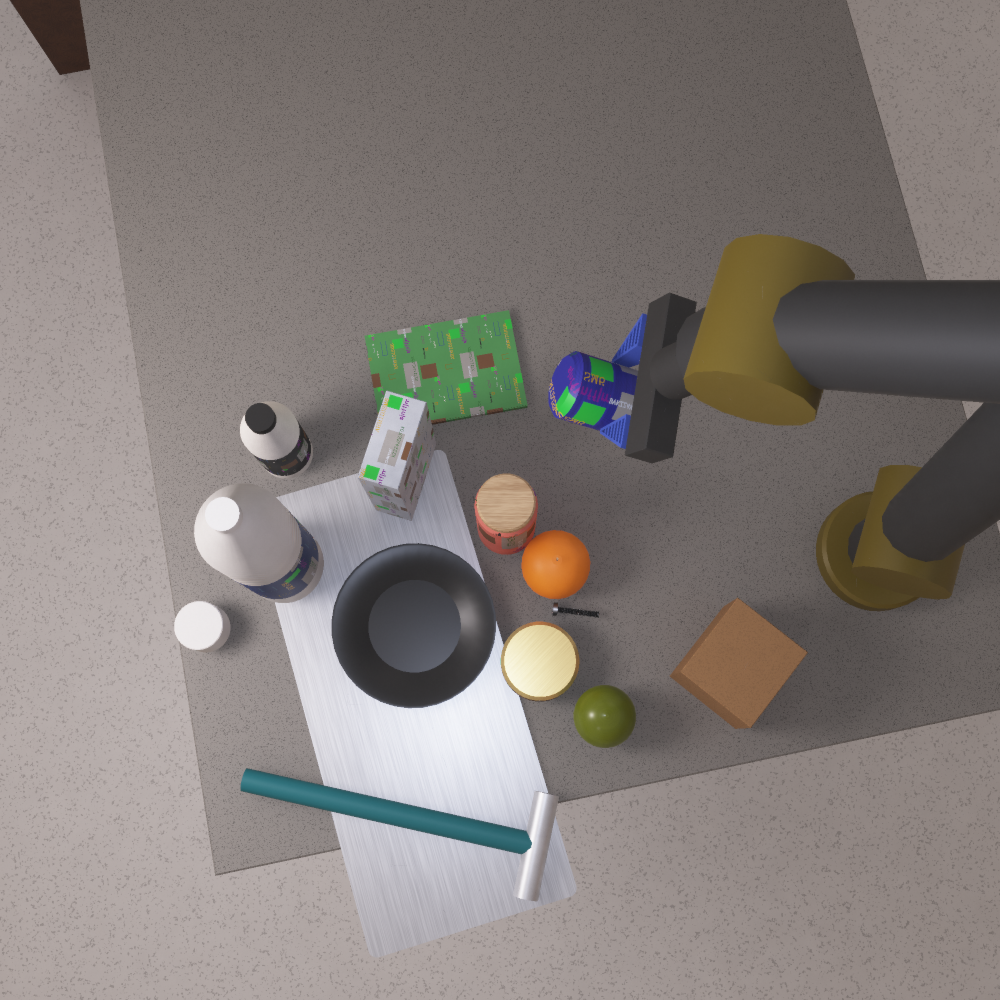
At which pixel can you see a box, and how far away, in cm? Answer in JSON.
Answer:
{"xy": [398, 455], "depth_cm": 122.5}

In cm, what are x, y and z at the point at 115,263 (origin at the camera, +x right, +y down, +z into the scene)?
(-76.2, -46.9, 244.9)

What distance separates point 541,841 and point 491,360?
0.537m

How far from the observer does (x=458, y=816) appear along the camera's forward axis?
1316 mm

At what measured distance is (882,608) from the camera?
134.5 centimetres

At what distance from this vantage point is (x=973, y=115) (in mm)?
2501

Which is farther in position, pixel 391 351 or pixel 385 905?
pixel 391 351

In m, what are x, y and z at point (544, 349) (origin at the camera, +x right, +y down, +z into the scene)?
(0.052, -0.175, 1.436)

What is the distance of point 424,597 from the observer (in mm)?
1374

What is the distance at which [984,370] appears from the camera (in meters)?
0.751

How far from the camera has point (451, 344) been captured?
4.684ft

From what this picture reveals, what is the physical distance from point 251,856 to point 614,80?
996 millimetres

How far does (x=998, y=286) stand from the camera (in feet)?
2.485

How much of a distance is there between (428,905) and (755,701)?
0.409 m

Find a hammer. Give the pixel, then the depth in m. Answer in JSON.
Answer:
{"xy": [426, 821], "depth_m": 1.307}

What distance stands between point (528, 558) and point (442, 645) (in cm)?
13.9

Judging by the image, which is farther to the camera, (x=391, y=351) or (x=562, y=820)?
(x=562, y=820)

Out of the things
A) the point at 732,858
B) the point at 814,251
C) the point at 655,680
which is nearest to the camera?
the point at 814,251

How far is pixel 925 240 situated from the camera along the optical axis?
2450 mm
